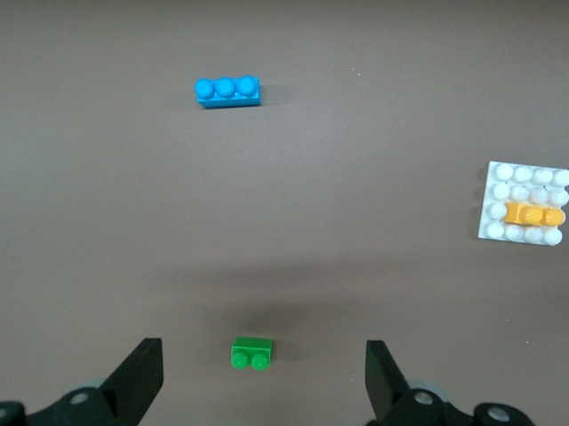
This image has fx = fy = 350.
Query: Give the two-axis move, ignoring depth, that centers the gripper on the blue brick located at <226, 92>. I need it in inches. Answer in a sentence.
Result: Go 3.1 inches to the left and 8.4 inches up.
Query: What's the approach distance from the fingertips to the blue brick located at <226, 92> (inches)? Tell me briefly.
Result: Approx. 14.2 inches.
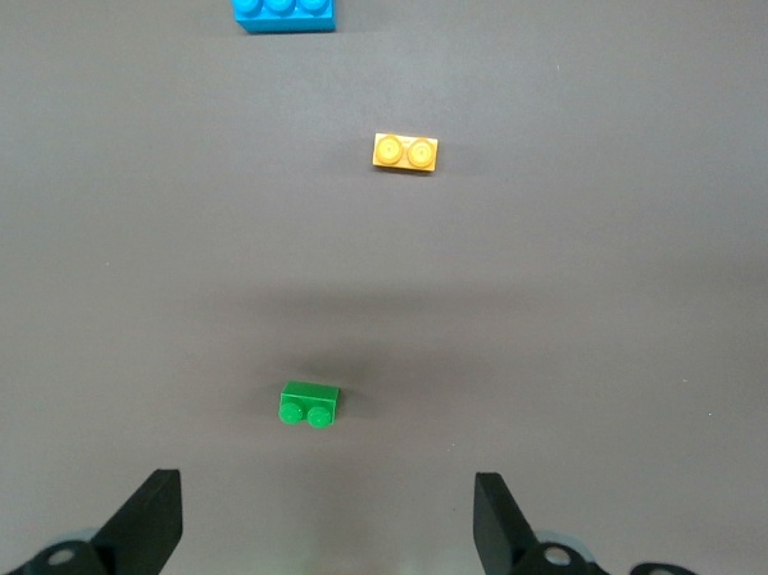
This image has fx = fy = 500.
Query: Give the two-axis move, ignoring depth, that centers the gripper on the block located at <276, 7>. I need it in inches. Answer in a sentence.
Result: Go 2.7 inches to the left and 11.9 inches up.
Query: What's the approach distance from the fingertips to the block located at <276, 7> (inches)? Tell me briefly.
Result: Approx. 12.6 inches.
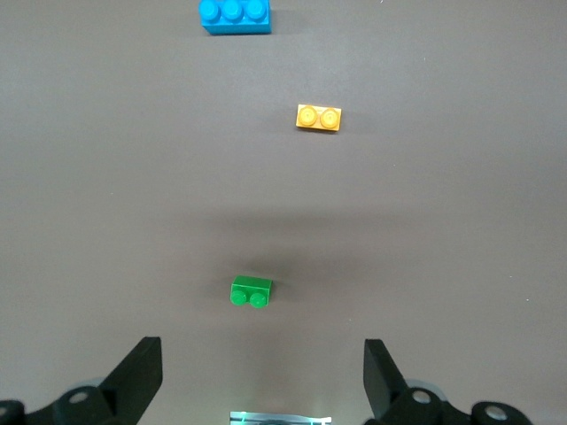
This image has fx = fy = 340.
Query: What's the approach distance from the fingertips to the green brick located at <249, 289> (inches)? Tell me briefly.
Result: Approx. 15.3 inches.
